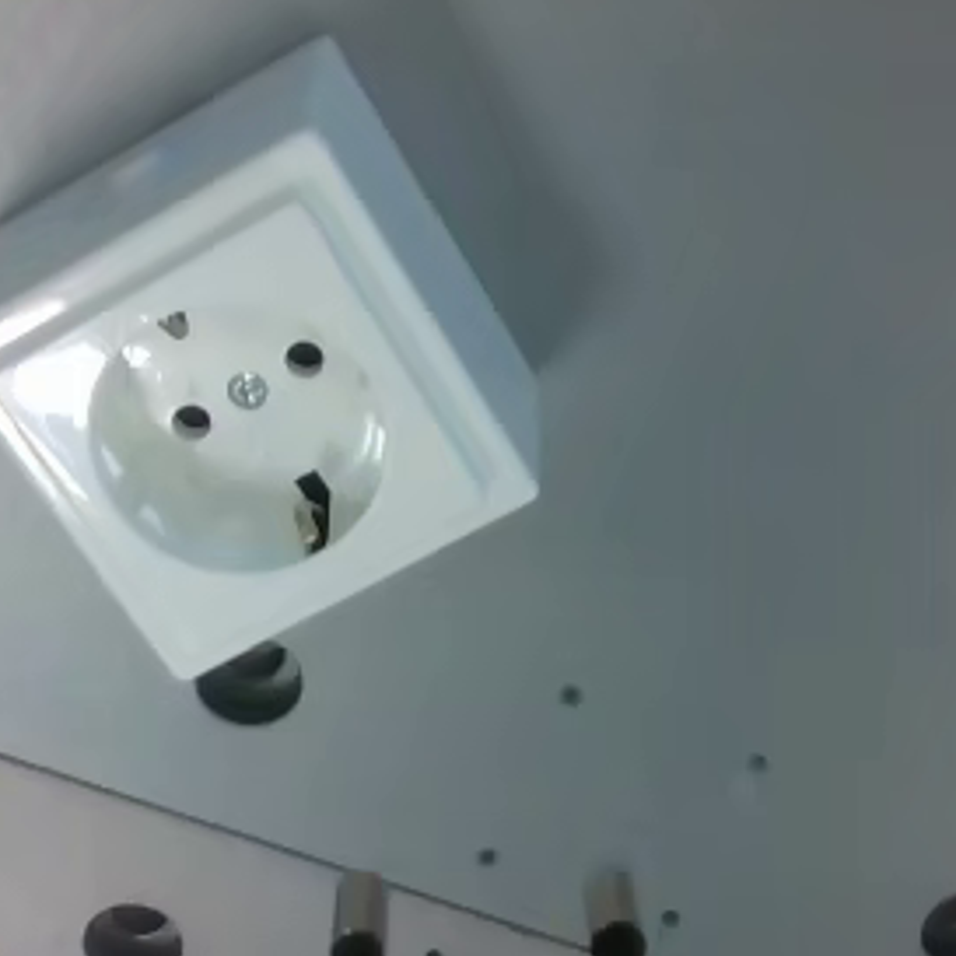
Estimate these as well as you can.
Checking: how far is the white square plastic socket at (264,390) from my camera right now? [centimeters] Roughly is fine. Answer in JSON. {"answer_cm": 30}
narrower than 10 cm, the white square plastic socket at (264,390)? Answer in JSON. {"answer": true}
